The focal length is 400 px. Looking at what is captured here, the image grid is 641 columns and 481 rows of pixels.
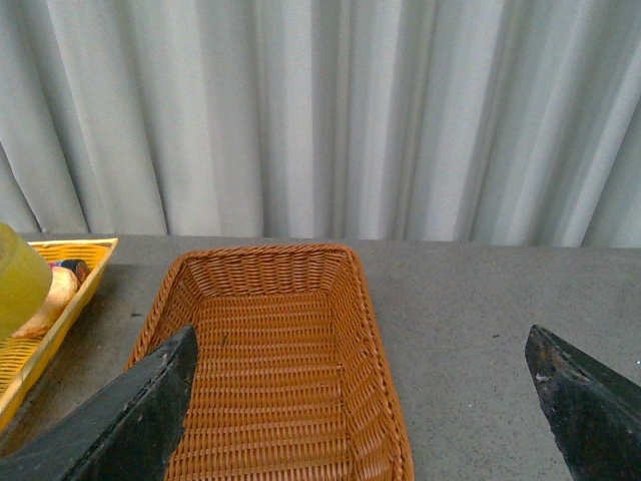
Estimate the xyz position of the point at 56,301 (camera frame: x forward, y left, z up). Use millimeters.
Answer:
(464, 310, -65)

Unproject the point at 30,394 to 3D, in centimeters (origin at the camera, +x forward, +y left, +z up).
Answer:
(41.4, 30.4, -15.6)

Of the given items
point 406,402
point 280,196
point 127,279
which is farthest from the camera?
point 280,196

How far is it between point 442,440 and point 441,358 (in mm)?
107

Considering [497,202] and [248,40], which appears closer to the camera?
[248,40]

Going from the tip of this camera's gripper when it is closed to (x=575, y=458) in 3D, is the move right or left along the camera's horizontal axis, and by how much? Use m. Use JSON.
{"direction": "right", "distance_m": 0.044}

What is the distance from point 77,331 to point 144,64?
1.262 feet

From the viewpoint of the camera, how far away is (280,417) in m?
0.38

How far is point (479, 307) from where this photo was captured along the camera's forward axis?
1.789ft

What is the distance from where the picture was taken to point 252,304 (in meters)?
0.52

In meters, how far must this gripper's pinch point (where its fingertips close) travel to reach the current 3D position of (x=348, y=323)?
0.36

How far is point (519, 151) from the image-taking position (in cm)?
63.2

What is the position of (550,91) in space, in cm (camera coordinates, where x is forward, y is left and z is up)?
(56.7, -32.9, 22.1)

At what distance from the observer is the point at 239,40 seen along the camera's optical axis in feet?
1.79

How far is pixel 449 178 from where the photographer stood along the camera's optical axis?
2.145ft

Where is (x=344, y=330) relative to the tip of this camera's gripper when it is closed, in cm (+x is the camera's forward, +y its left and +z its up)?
(35.9, -1.9, -7.5)

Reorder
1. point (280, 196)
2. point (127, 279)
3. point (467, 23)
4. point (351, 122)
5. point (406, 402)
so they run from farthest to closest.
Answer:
point (280, 196)
point (351, 122)
point (127, 279)
point (467, 23)
point (406, 402)

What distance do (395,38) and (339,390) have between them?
0.46 meters

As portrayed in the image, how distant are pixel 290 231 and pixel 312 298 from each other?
21.6cm

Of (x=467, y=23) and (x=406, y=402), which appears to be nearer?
(x=406, y=402)

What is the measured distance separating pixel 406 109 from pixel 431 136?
0.06 metres

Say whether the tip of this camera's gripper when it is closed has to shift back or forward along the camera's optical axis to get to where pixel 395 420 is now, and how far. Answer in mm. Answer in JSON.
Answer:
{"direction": "forward", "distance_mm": 216}

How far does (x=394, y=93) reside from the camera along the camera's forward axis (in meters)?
0.58

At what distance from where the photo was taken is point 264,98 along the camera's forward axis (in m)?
0.61

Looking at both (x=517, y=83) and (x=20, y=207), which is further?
(x=20, y=207)

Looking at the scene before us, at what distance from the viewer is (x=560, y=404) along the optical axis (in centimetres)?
8.3

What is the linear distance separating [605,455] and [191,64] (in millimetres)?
605
